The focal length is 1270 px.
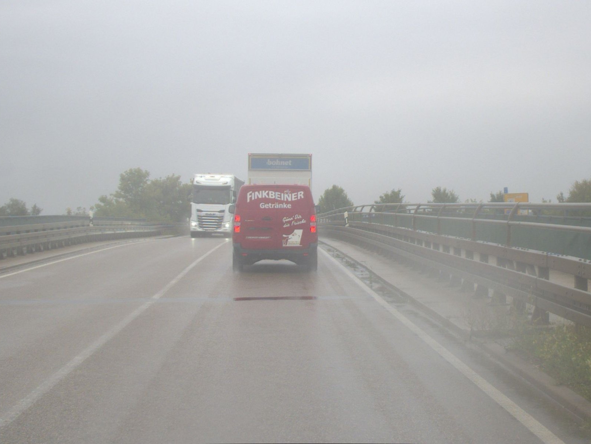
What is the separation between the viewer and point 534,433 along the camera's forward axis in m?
8.33

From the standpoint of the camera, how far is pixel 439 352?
42.0 feet

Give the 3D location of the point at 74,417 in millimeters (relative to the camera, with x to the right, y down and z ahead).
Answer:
(-1554, 1368, 8932)

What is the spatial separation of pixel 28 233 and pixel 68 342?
19.8 metres

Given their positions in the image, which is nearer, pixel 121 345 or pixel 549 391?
pixel 549 391

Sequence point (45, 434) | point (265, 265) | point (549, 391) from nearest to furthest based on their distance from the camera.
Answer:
1. point (45, 434)
2. point (549, 391)
3. point (265, 265)

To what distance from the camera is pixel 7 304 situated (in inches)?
720

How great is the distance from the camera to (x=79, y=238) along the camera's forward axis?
4264cm

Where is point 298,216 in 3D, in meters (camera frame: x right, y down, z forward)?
(0.07, -0.12, 26.35)

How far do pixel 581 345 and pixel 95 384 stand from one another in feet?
13.5

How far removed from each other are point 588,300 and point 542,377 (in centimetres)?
118

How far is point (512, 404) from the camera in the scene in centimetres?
941

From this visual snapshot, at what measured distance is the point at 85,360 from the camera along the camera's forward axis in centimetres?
1202

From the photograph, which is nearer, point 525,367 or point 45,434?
point 45,434

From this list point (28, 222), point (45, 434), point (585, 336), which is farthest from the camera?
point (28, 222)

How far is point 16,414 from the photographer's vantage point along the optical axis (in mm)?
8942

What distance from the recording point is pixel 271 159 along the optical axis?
49.7 metres

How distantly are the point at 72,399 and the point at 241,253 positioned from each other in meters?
16.8

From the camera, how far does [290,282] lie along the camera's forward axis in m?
26.5

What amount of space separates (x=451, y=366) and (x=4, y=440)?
495 cm

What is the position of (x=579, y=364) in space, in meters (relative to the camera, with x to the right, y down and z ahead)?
(2.27, 1.13, 10.08)

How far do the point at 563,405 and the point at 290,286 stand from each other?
56.3 feet

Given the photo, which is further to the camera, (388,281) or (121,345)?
(388,281)
